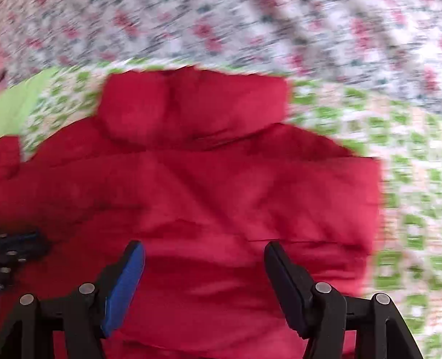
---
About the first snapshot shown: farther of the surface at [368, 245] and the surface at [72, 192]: surface at [72, 192]
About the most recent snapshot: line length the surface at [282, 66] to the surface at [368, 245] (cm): 28.1
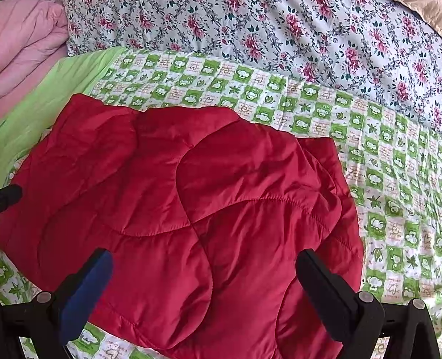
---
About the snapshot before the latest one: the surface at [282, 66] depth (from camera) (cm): 30.8
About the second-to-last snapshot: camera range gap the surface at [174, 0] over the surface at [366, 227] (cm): 10.0
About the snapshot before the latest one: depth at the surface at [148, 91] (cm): 26.8
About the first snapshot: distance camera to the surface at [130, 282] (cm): 8.1
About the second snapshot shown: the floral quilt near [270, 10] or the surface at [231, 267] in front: surface at [231, 267]
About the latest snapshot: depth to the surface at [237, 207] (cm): 21.3
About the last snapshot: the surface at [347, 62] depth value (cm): 38.6
